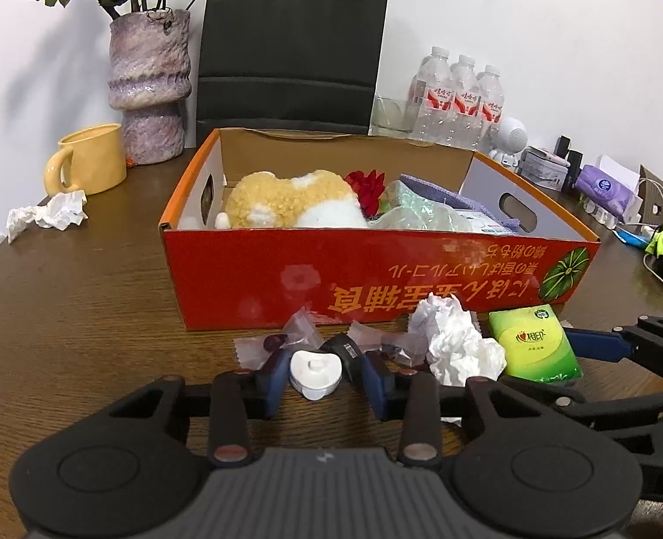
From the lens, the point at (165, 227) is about 0.141 m away.
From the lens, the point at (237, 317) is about 0.178 m away.
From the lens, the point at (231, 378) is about 0.093 m away.
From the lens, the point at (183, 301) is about 0.164 m away.
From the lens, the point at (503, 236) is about 0.177 m away.
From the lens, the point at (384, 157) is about 0.370 m away.
